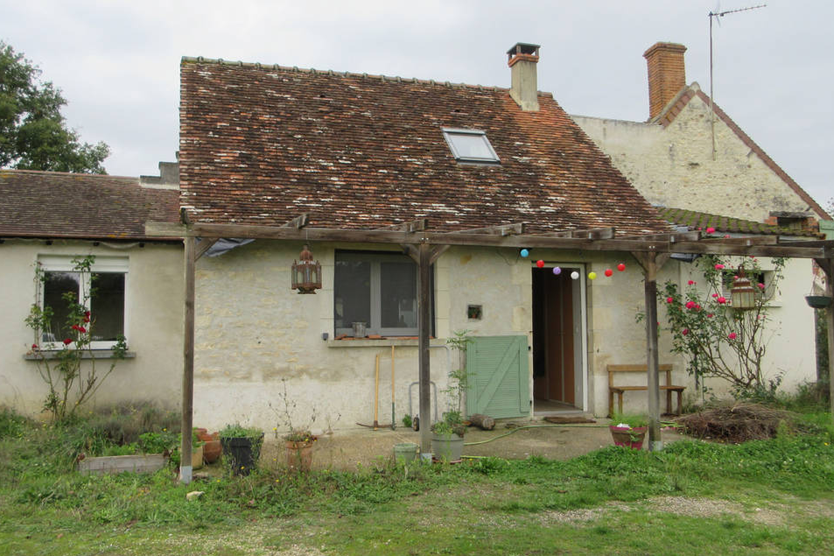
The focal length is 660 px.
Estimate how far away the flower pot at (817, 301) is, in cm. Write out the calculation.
Endpoints: (806, 301), (832, 301)
Physical size: about 34.6 cm
Size in pixels = 832 - 806 = 26 px
Distance = focal length * physical size / size in pixels = 660 * 34.6 / 26 = 878.3 cm
